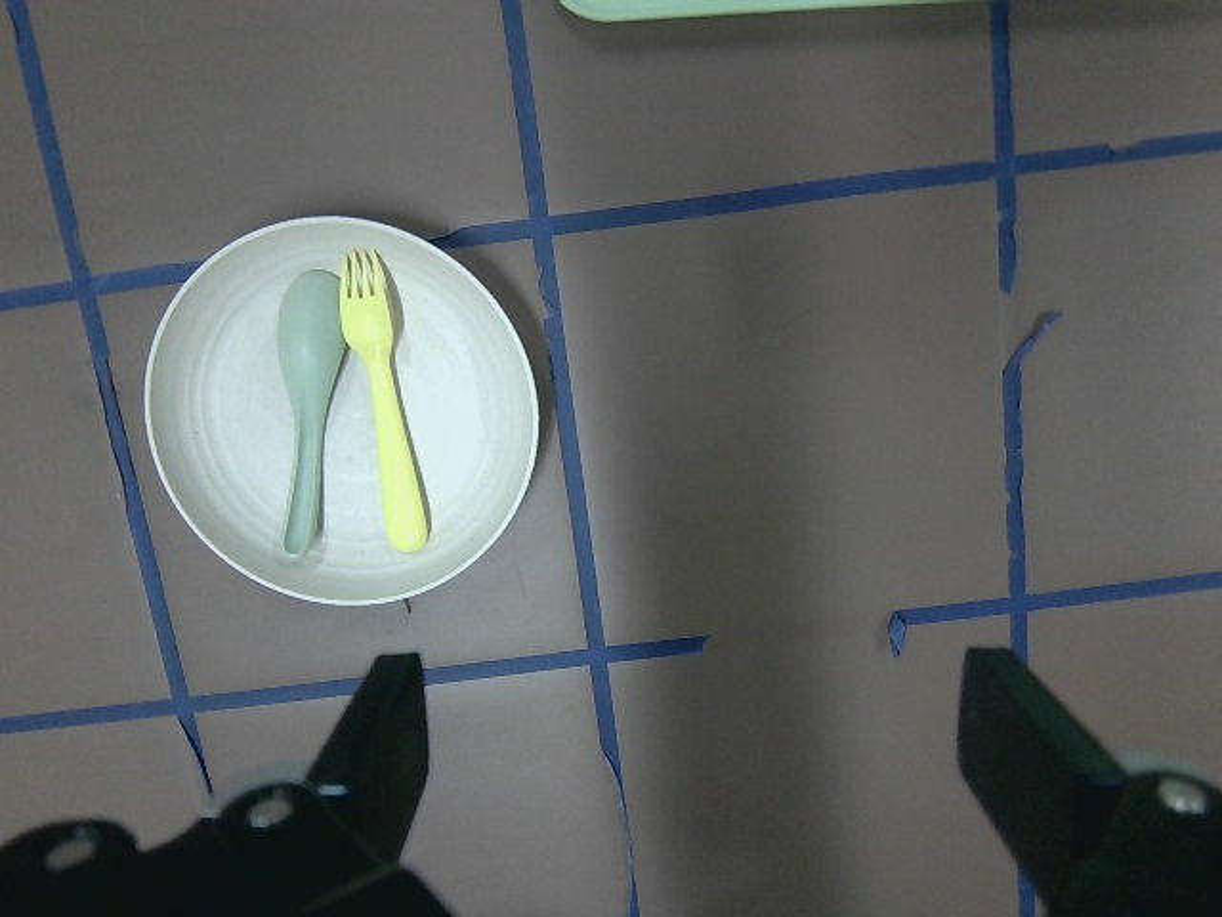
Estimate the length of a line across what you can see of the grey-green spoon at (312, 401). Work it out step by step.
Actual size ≈ 14.4 cm
Opposite edges: (312, 272), (312, 541)
Apparent size = 541 − 272 = 269 px
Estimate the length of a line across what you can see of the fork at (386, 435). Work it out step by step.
Actual size ≈ 15.8 cm
Opposite edges: (354, 251), (407, 550)
Apparent size = √((407 − 354)² + (550 − 251)²) = 304 px
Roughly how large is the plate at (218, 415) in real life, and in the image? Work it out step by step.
Actual size ≈ 19.9 cm
Opposite edges: (199, 268), (482, 552)
Apparent size = √((482 − 199)² + (552 − 268)²) = 401 px
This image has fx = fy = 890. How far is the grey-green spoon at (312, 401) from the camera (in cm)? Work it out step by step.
Depth = focal length × actual size / apparent size = 890 × 14.4 / 269 = 47.6 cm
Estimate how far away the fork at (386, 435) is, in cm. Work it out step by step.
Depth = focal length × actual size / apparent size = 890 × 15.8 / 304 = 46.3 cm
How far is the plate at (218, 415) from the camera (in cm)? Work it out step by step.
Depth = focal length × actual size / apparent size = 890 × 19.9 / 401 = 44.2 cm
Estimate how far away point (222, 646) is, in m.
0.51
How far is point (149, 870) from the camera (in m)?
0.10
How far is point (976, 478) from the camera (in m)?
0.49
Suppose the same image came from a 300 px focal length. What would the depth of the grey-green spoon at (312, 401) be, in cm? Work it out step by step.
Depth = focal length × actual size / apparent size = 300 × 14.4 / 269 = 16.1 cm
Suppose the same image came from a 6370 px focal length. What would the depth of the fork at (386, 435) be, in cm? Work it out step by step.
Depth = focal length × actual size / apparent size = 6370 × 15.8 / 304 = 331.1 cm
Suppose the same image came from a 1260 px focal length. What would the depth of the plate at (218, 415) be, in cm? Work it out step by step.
Depth = focal length × actual size / apparent size = 1260 × 19.9 / 401 = 62.5 cm
